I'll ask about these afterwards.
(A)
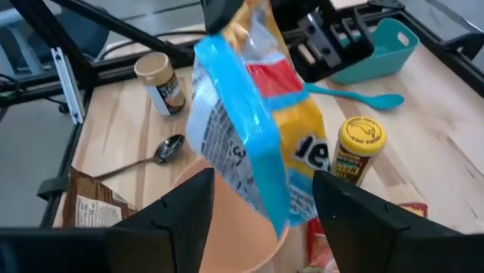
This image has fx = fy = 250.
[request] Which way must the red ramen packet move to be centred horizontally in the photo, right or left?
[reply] Left
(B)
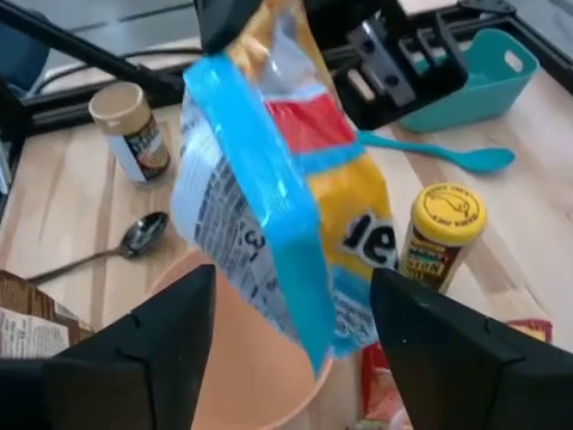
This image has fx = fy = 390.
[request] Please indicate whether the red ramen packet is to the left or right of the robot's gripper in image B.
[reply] Right
